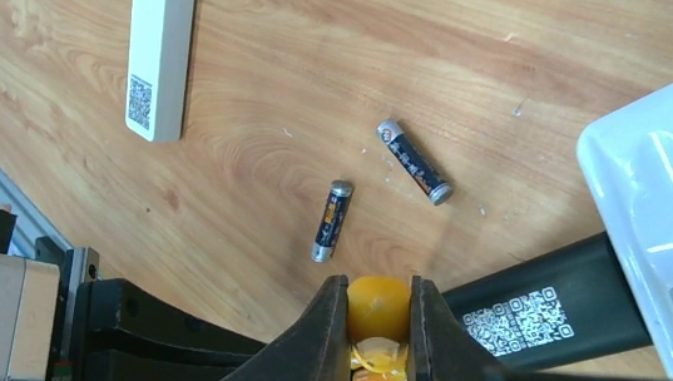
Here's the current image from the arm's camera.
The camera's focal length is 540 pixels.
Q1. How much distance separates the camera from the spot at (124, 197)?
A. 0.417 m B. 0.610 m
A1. A

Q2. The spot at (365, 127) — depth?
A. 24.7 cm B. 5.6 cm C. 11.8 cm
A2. A

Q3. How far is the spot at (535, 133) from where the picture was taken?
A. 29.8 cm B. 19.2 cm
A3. B

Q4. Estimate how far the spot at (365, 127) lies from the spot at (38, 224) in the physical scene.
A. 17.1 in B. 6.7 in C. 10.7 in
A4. A

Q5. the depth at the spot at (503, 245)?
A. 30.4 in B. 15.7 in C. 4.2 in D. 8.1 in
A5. D

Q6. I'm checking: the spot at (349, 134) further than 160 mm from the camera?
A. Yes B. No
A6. A

